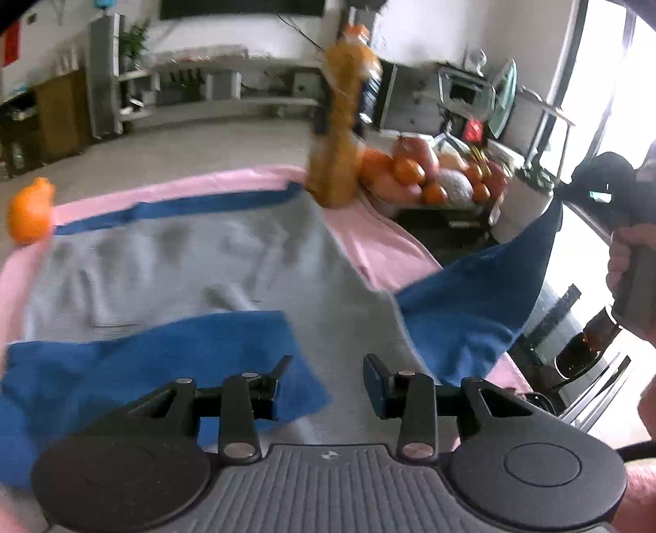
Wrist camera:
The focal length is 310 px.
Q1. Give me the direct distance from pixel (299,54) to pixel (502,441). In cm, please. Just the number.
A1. 258

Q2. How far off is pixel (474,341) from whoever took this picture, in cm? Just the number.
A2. 33

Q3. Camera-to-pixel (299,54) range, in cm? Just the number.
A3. 184

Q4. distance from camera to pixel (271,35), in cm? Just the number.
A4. 165

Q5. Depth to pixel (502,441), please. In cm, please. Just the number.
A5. 6

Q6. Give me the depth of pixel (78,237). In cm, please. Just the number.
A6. 35

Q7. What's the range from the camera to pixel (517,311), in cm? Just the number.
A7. 35

